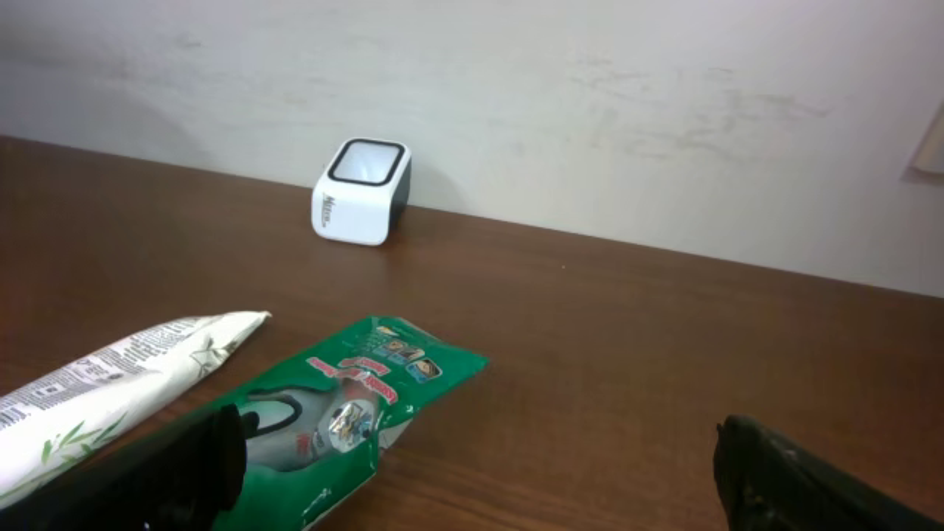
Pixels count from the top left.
Query: Which way should I jog the tool to line it up with the green packet, left or right?
Result: left
Query: Along the gripper's pointing direction, would the green packet lie beyond a 300 millimeters advance?
Result: no
